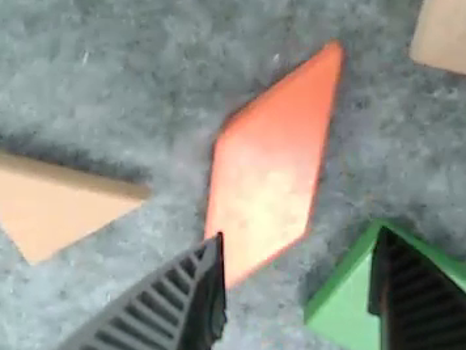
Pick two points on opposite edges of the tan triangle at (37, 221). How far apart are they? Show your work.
Actual size ≈ 2.5 cm
Edges: (28, 262), (52, 163)
Apparent size = √((52 - 28)² + (262 - 163)²) = 102 px
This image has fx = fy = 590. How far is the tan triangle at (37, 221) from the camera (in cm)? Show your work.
Depth = focal length · actual size / apparent size = 590 · 2.5 / 102 = 14.5 cm
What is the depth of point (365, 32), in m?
0.13
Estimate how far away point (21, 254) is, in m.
0.15
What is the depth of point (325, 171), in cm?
14.2
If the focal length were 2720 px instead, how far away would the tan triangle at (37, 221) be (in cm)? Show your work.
Depth = focal length · actual size / apparent size = 2720 · 2.5 / 102 = 66.7 cm
